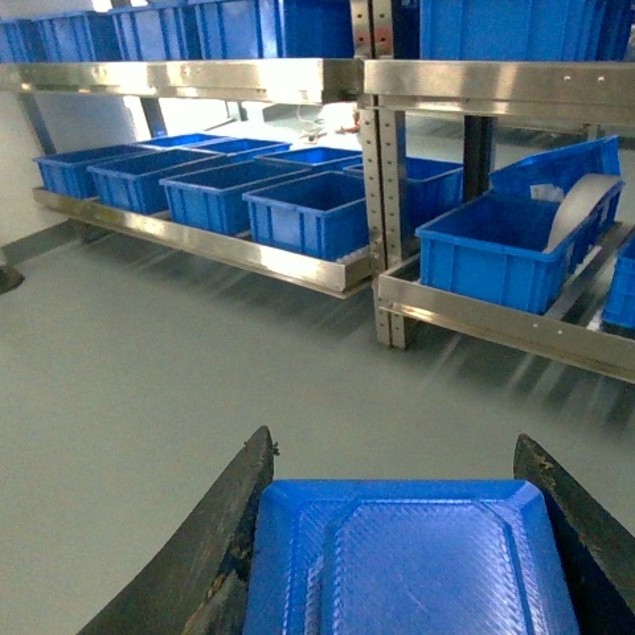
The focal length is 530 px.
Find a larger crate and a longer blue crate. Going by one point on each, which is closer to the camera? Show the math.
Larger crate: pixel (240, 29), depth ≈ 138.6 cm
Longer blue crate: pixel (357, 556), depth ≈ 6.8 cm
Compare the depths: 6.8 < 138.6
Closer to the camera: longer blue crate
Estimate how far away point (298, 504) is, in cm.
8.0
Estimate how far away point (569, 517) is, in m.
0.11
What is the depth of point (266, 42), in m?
1.35
